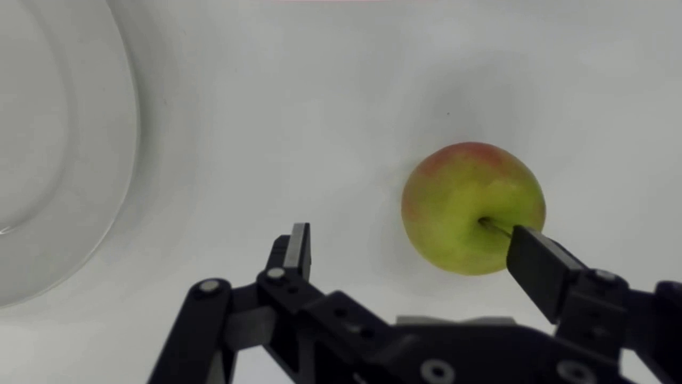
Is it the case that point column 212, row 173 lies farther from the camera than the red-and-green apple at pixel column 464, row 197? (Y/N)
Y
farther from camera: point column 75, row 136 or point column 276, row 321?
Point column 75, row 136 is the farther one.
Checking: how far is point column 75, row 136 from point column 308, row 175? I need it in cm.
roughly 13.3 centimetres
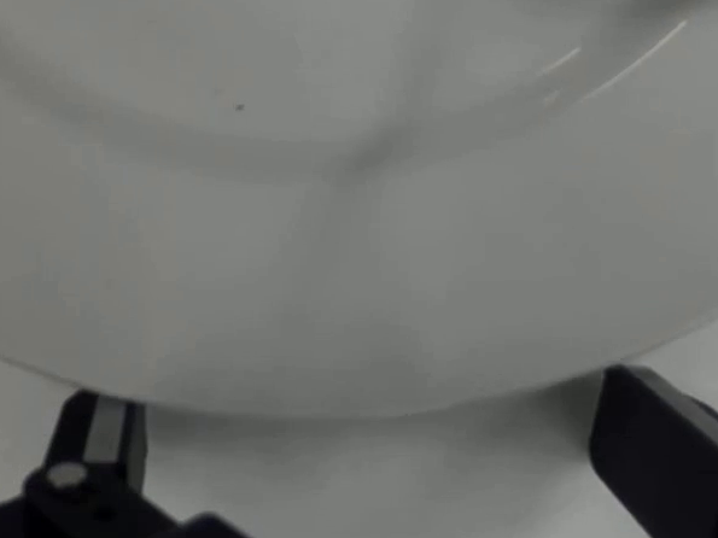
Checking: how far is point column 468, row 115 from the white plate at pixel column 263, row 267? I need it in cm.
roughly 4.7 centimetres
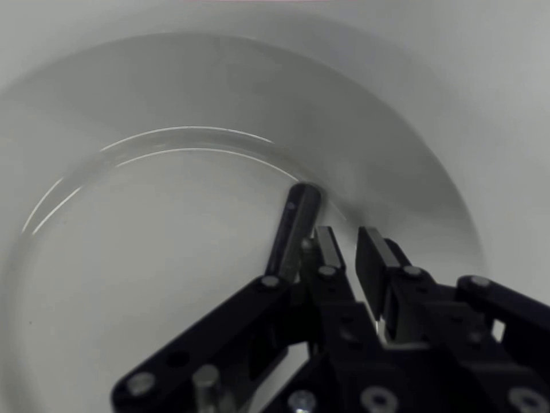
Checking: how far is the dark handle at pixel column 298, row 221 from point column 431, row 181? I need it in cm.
roughly 6.2 centimetres
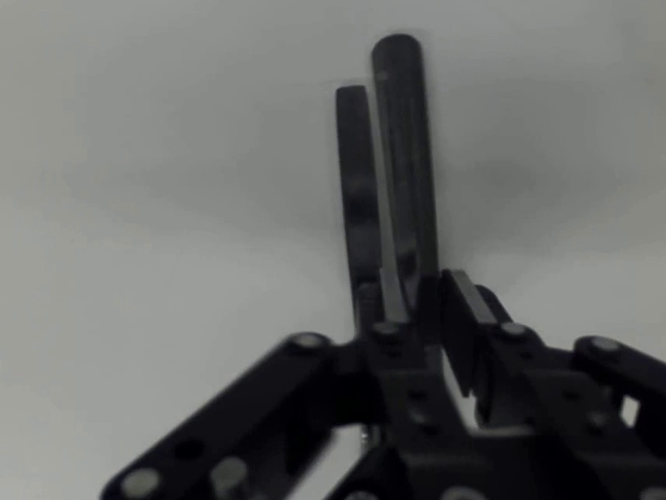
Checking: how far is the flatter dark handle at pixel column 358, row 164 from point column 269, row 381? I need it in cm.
roughly 8.6 centimetres
